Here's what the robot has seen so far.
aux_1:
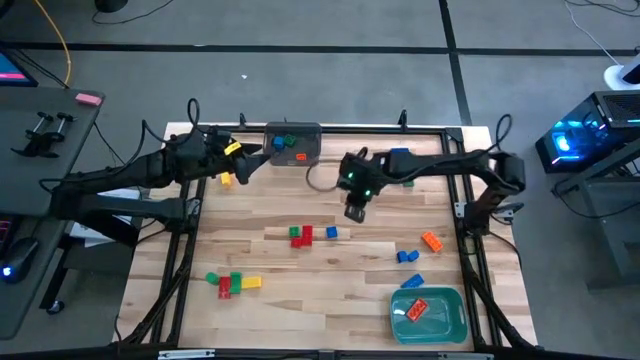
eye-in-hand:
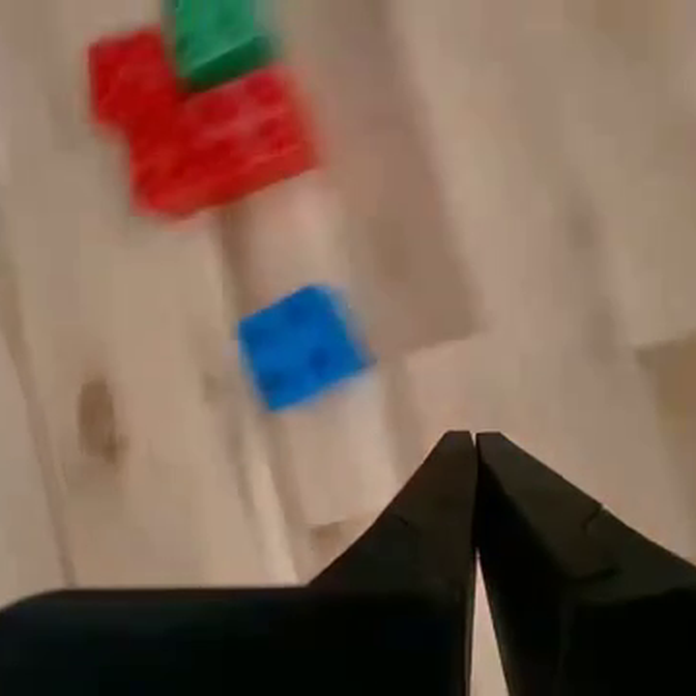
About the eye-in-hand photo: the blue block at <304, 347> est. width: 3.9 cm.
